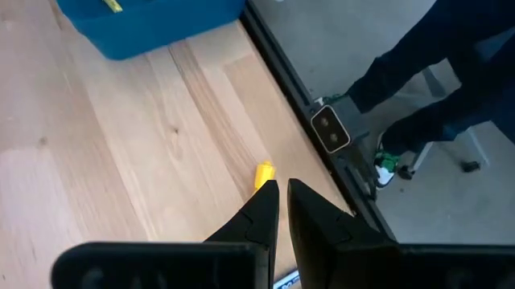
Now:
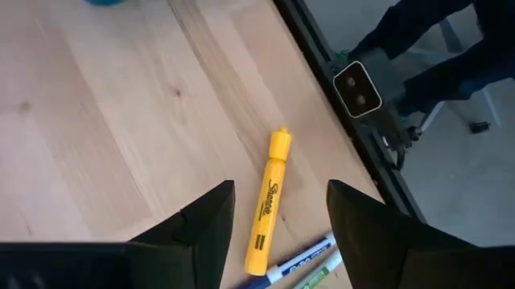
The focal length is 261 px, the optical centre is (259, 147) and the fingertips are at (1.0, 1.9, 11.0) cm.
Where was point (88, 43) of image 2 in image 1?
[102, 89]
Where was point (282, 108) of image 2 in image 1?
[266, 145]
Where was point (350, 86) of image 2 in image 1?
[324, 126]
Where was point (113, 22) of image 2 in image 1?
[124, 73]
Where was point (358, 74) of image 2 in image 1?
[329, 116]
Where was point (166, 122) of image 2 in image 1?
[164, 156]
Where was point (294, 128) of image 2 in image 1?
[277, 161]
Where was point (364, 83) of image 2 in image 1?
[335, 123]
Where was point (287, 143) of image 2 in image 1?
[271, 174]
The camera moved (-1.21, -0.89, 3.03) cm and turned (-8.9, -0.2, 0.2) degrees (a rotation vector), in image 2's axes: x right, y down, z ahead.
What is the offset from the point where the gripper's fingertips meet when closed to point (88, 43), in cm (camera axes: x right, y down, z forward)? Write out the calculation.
Match in image 1: (102, 89)
Lens distortion: small
Corrected for the turn = (102, 89) rotated by (8.9, 0.2, -0.2) degrees = (95, 45)
Parallax in x = 95 - 88 = 7 px, too small to triangulate
Estimated depth ≈ 22.7 cm
Right of the camera = (x - centre x) × depth / focal length = (88 - 259) × 22.7 / 261 = -14.9 cm
Down from the camera = (y - centre y) × depth / focal length = (43 - 147) × 22.7 / 261 = -9.0 cm
From the fingertips = (right, down, depth) - fingertips = (-14.9, -9.0, 22.7) - (1.0, 1.9, 11.0) = (-15.9, -10.9, 11.7) cm
Between the fingers? no
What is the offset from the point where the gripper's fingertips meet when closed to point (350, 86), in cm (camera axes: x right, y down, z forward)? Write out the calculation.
Match in image 1: (324, 126)
Lens distortion: small
Corrected for the turn = (324, 126) rotated by (8.9, 0.2, -0.2) degrees = (326, 84)
Parallax in x = 326 - 350 = -24 px
Pixels from centre = 326 - 259 = 67 px
Depth = (focal length × move right - pixels from centre × move ahead) / parallax = (261 × (-1.21) - 67 × 3.03) / (-24) = (-315.81 - 203.01) / (-24) = -518.82 / (-24) = 21.6 cm
Right of the camera = (x - centre x) × depth / focal length = (350 - 259) × 21.6 / 261 = 7.5 cm
Down from the camera = (y - centre y) × depth / focal length = (86 - 147) × 21.6 / 261 = -5.0 cm
From the fingertips = (right, down, depth) - fingertips = (7.5, -5.0, 21.6) - (1.0, 1.9, 11.0) = (6.5, -6.9, 10.6) cm
Between the fingers? no
